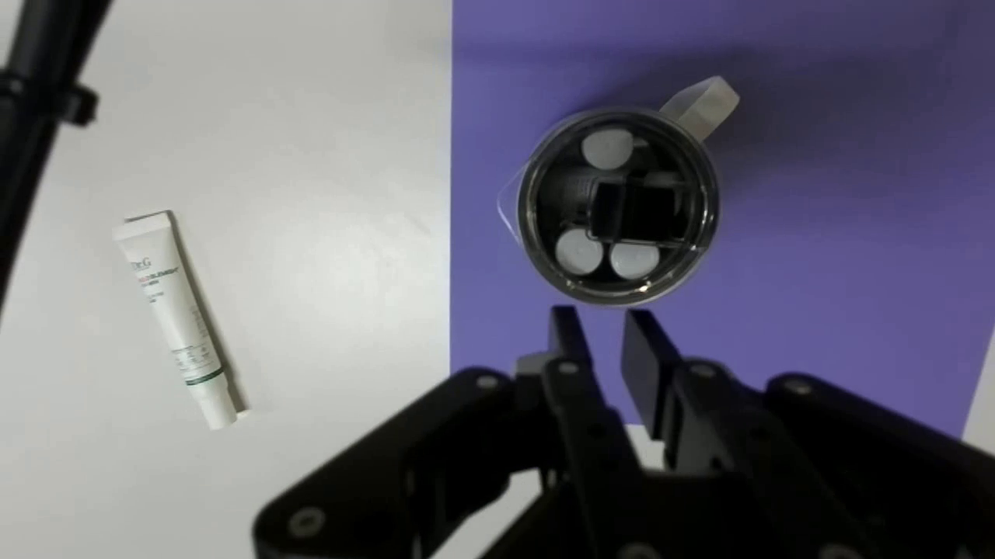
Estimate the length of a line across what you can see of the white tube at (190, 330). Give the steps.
True size ≈ 14.2 cm
Edges: (137, 220), (235, 420)
Size in pixels = √((235 − 137)² + (420 − 220)²) = 223 px
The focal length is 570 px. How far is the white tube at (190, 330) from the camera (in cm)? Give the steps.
Distance from the camera = focal length × true size ÷ size in pixels = 570 × 14.2 ÷ 223 = 36.3 cm
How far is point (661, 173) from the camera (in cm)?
24.6
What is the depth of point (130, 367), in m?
0.388
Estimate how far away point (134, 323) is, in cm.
37.9
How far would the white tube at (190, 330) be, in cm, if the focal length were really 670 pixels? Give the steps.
Distance from the camera = focal length × true size ÷ size in pixels = 670 × 14.2 ÷ 223 = 42.7 cm
